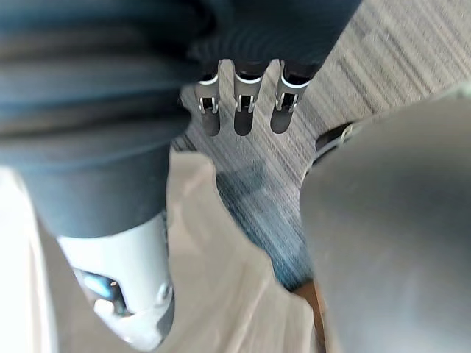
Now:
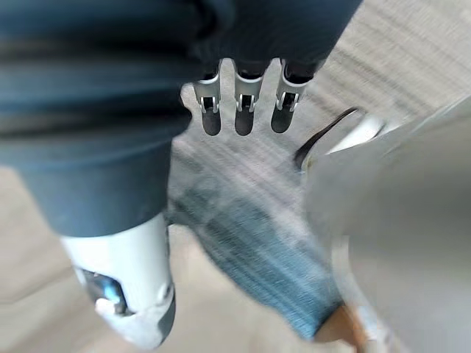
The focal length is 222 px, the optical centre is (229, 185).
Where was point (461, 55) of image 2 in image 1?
out of view
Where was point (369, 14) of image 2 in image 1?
[454, 24]
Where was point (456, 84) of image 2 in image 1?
out of view
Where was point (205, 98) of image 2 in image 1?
on the gripper
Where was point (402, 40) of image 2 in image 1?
out of view
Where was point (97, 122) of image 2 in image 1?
on the gripper
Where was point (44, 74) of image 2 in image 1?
on the gripper
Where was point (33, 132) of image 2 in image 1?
on the gripper
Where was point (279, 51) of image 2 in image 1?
on the gripper
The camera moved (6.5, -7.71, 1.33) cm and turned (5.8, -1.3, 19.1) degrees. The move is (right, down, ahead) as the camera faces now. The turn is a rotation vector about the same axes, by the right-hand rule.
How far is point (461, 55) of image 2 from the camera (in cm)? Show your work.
Match in image 1: out of view, so can't triangulate
Depth ≈ 48.3 cm
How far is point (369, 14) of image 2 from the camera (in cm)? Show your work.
Match in image 1: (454, 24)
Lens distortion: too large to triangulate
Depth ≈ 50.9 cm
